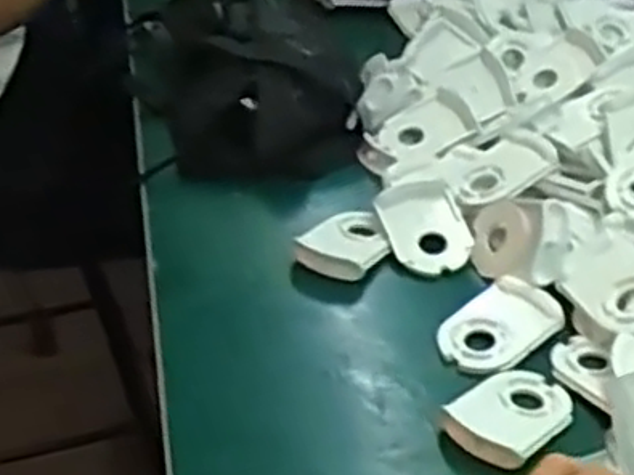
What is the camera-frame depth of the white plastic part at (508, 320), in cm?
66.4
